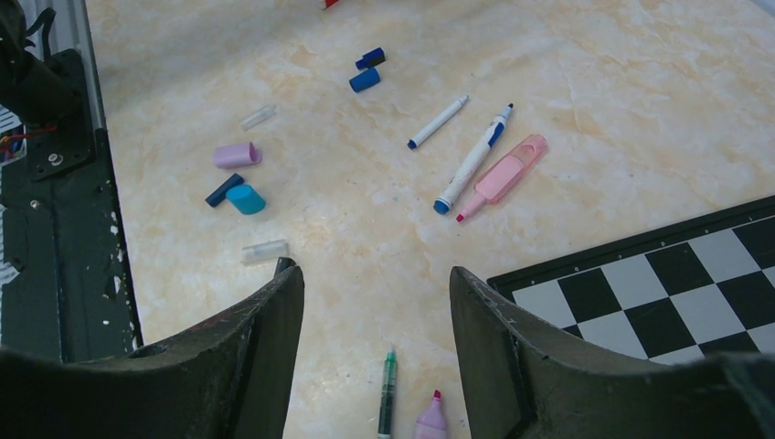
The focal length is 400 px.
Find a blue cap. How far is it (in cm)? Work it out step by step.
Location: (366, 78)
Edges: (351, 86), (377, 73)
Size in pixels = √((377 - 351)² + (86 - 73)²) = 29 px
Actual size ≈ 3.2 cm
Depth = focal length × actual size / size in pixels = 400 × 3.2 / 29 = 44.1 cm
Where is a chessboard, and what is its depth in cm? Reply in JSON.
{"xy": [663, 294], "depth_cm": 29.0}
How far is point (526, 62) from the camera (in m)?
0.423
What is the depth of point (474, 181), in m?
0.372
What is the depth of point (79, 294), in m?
0.369
